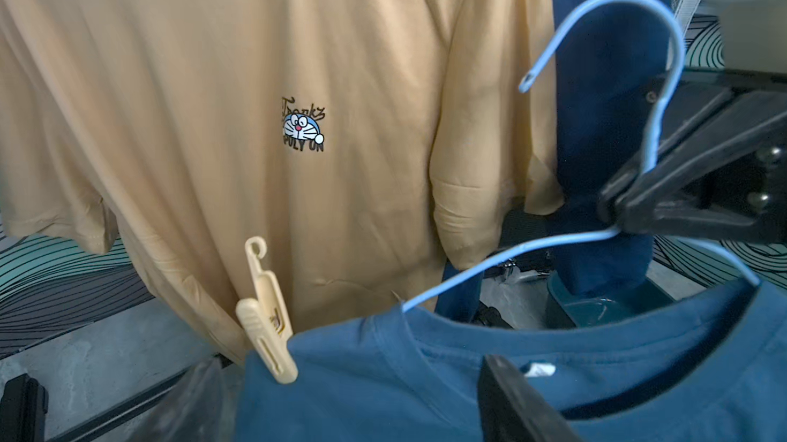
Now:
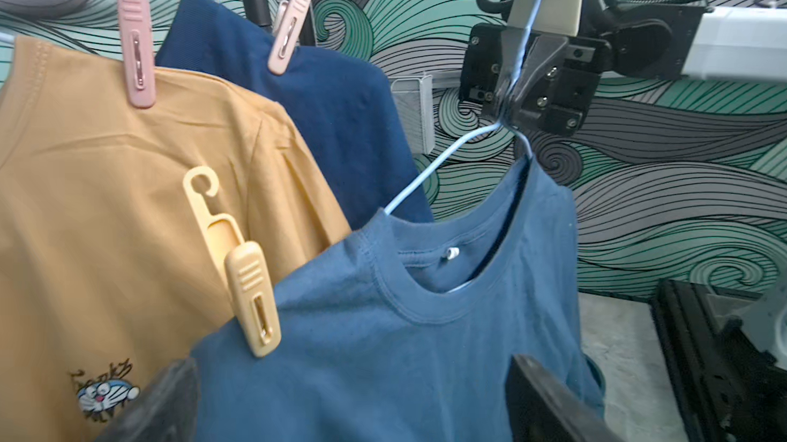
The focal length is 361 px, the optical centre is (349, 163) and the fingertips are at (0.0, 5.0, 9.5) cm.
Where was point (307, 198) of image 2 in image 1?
[524, 14]
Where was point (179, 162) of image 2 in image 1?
out of view
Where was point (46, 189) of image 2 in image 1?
out of view
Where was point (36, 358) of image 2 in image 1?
[268, 76]
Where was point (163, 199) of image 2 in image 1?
out of view
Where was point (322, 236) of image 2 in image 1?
[523, 60]
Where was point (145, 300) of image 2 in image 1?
[351, 60]
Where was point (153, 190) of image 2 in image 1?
out of view
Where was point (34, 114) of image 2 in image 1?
out of view
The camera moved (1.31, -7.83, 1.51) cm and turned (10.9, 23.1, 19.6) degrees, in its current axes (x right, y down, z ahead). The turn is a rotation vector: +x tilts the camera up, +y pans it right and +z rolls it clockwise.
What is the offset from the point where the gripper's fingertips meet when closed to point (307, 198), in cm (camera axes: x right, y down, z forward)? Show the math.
Match in image 1: (524, 14)
Lens distortion: small, but non-square pixels can throw off triangulation
Estimated depth ~ 24.9 cm
Right of the camera = (x - centre x) * depth / focal length = (307 - 349) * 24.9 / 361 = -2.9 cm
Down from the camera = (y - centre y) * depth / focal length = (198 - 163) * 24.9 / 361 = 2.4 cm
Offset = (right, down, depth) - fingertips = (-2.9, 2.4, 24.9) - (0.0, 5.0, 9.5) = (-2.9, -2.6, 15.4) cm
Between the fingers? no
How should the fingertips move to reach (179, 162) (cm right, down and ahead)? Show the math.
Match in image 1: out of view, so can't triangulate
Estimated depth ~ 21.4 cm
Right of the camera = (x - centre x) * depth / focal length = (179 - 349) * 21.4 / 361 = -10.1 cm
Down from the camera = (y - centre y) * depth / focal length = (162 - 163) * 21.4 / 361 = -0.1 cm
Offset = (right, down, depth) - fingertips = (-10.1, -0.1, 21.4) - (0.0, 5.0, 9.5) = (-10.1, -5.1, 11.9) cm
Between the fingers? no
